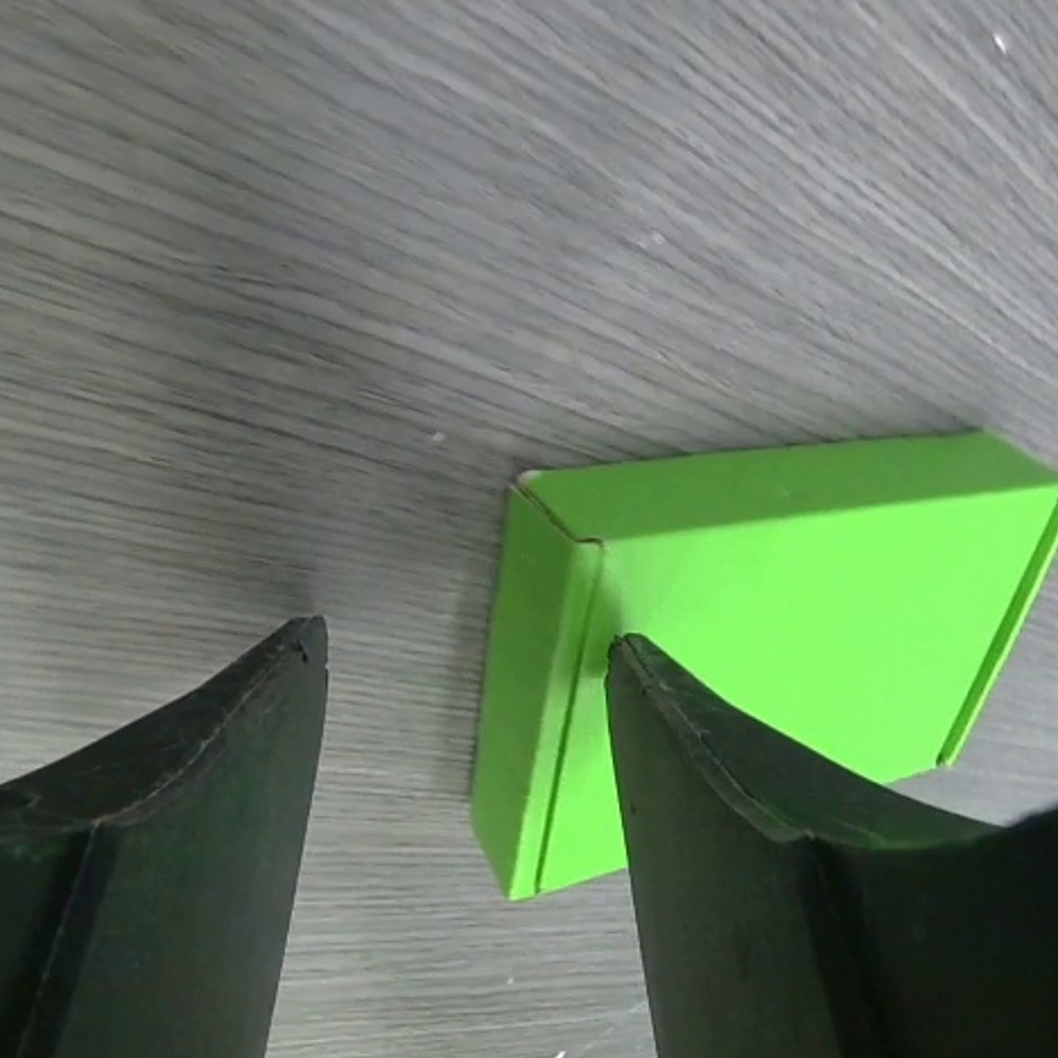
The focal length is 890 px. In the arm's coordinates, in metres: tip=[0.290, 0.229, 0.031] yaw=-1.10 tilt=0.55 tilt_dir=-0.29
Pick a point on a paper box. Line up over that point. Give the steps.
Paper box: pixel (783, 600)
Going straight down, the gripper lands at: (430, 600)
Error right in the picture ≈ 0.061 m
Error up in the picture ≈ -0.001 m
Picture right, in the arm's axes = (cos(yaw), sin(yaw)) = (cos(-1.10), sin(-1.10)) = (0.454, -0.891)
Picture up, in the arm's axes = (-sin(yaw), cos(yaw)) = (0.891, 0.454)
Move = error right × picture right + error up × picture up = 0.061 × (0.454, -0.891) + (-0.001) × (0.891, 0.454) = (0.027, -0.055) m
Goal = tip + move = (0.290, 0.229) + (0.027, -0.055) = (0.317, 0.174) m
Length of the move = √(0.027² + (-0.055)²) = 0.061 m
Already lined up (within 0.02 m)? 0.061 ≥ 0.02, so no
